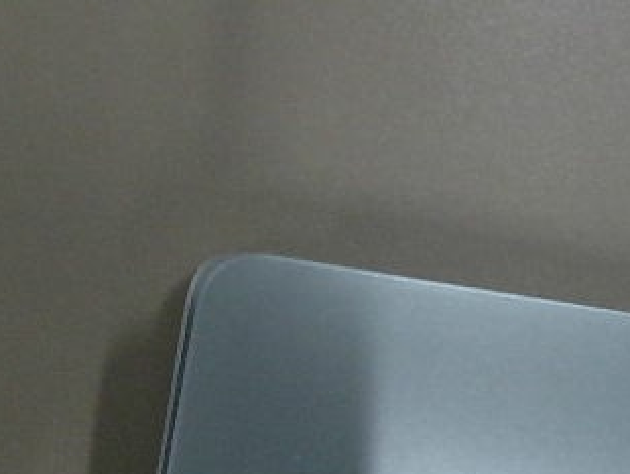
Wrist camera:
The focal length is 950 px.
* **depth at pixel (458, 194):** 8 inches
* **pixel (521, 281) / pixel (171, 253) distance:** 3 inches
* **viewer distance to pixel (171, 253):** 8 inches
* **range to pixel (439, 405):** 8 inches
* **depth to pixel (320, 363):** 8 inches
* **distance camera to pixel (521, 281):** 8 inches
